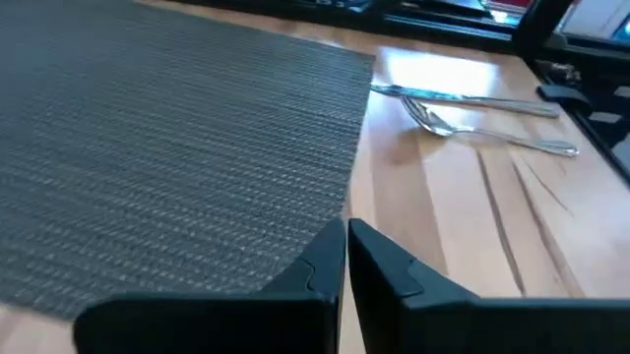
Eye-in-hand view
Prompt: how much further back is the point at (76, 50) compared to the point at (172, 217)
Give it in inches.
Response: about 4.9 in

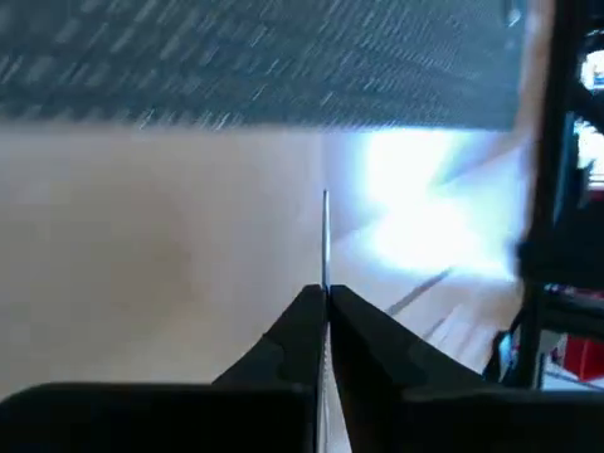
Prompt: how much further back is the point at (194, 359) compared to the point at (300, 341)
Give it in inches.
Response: about 2.4 in

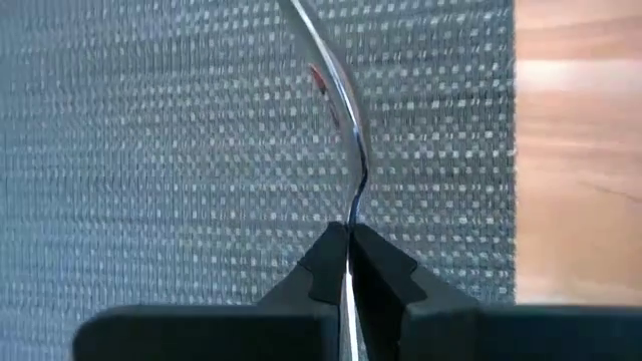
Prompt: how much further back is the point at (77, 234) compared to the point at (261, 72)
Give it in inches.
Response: about 1.1 in

